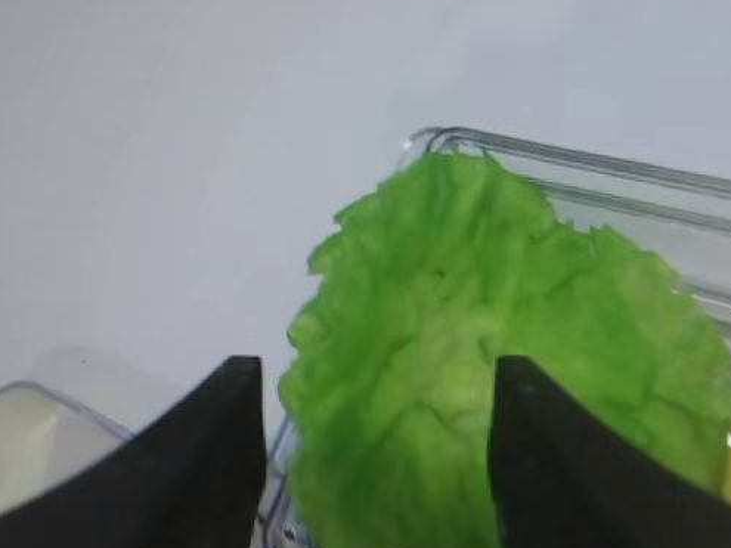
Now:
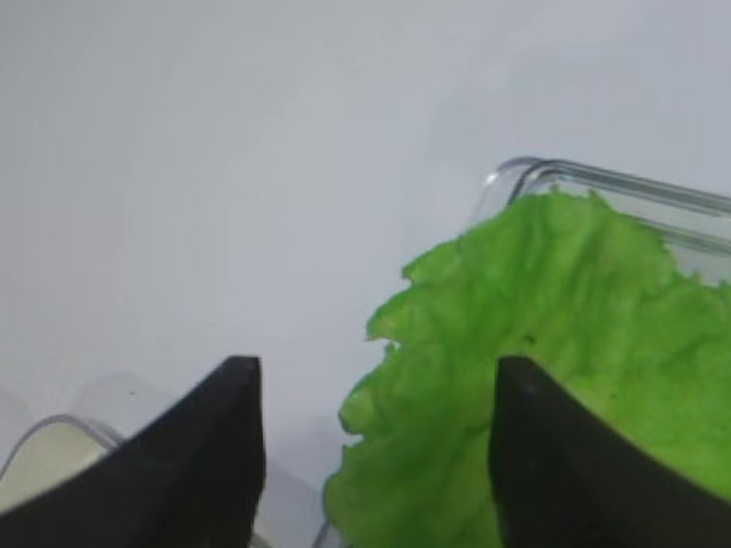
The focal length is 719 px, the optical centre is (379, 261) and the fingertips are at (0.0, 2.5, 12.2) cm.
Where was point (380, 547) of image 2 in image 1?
[325, 434]
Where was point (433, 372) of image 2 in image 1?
[362, 293]
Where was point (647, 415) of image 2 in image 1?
[535, 334]
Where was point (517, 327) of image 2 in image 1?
[429, 261]
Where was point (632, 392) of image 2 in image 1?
[523, 316]
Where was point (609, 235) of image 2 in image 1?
[500, 189]
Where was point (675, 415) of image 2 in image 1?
[557, 333]
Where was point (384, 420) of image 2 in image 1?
[323, 327]
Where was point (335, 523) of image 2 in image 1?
[291, 414]
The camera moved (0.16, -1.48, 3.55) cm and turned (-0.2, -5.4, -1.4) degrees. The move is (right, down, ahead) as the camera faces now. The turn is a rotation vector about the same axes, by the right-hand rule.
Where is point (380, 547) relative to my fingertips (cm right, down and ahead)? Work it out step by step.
Match in image 1: (325, 434)
Lens distortion: small
With the camera's turn undone = (325, 434) rotated by (0.2, 5.4, 1.4) degrees = (389, 430)
Disparity in y = 430 - 547 = -117 px
Pixels from centre = 430 - 261 = 169 px
Depth = (focal length * move down - pixels from centre * move ahead) / disparity = (719 * (-1.48) - 169 * 3.55) / (-117) = (-1064.12 - 599.95) / (-117) = -1664.07 / (-117) = 14.2 cm
Right of the camera = (x - centre x) * depth / focal length = (380 - 379) * 14.2 / 719 = 0.0 cm
Down from the camera = (y - centre y) * depth / focal length = (547 - 261) * 14.2 / 719 = 5.6 cm
Offset = (right, down, depth) - fingertips = (0.0, 5.6, 14.2) - (0.0, 2.5, 12.2) = (0.0, 3.1, 2.0) cm
Would the fingertips close on that exact spot? no
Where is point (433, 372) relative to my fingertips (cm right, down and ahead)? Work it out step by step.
Match in image 1: (362, 293)
Lens distortion: small
With the camera's turn undone = (362, 293) rotated by (0.2, 5.4, 1.4) degrees = (429, 291)
Disparity in y = 291 - 372 = -81 px
Pixels from centre = 291 - 261 = 30 px
Depth = (focal length * move down - pixels from centre * move ahead) / disparity = (719 * (-1.48) - 30 * 3.55) / (-81) = (-1064.12 - 106.5) / (-81) = -1170.62 / (-81) = 14.5 cm
Right of the camera = (x - centre x) * depth / focal length = (433 - 379) * 14.5 / 719 = 1.1 cm
Down from the camera = (y - centre y) * depth / focal length = (372 - 261) * 14.5 / 719 = 2.2 cm
Offset = (right, down, depth) - fingertips = (1.1, 2.2, 14.5) - (0.0, 2.5, 12.2) = (1.1, -0.3, 2.3) cm
Would the fingertips close on that exact spot? no
